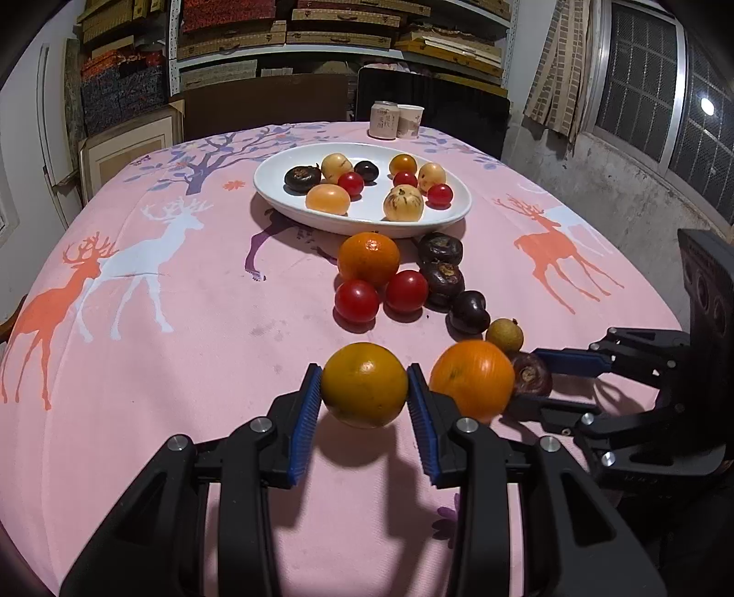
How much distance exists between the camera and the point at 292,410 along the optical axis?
87mm

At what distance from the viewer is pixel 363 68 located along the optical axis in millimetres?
1010

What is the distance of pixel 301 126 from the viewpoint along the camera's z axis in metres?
0.60

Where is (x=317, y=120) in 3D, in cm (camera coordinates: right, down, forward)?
(-23.1, -92.2, 120.5)

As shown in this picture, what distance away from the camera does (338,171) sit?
0.998 ft

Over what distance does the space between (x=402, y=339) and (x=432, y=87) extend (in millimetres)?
1547

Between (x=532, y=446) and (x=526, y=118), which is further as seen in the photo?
(x=526, y=118)

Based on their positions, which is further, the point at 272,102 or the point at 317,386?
the point at 272,102

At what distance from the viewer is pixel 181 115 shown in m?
0.90

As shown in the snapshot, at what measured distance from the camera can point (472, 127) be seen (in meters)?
1.37

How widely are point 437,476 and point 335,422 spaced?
0.09 metres

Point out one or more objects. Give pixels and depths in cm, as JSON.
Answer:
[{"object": "tabletop", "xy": [183, 349], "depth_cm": 15.9}]

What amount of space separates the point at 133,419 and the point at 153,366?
0.131ft

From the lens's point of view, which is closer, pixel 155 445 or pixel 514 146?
pixel 155 445

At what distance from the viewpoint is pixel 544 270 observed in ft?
0.87

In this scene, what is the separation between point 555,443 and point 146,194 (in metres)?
0.51

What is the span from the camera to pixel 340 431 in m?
0.14

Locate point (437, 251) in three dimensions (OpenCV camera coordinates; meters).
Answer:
(0.064, -0.044, 0.232)
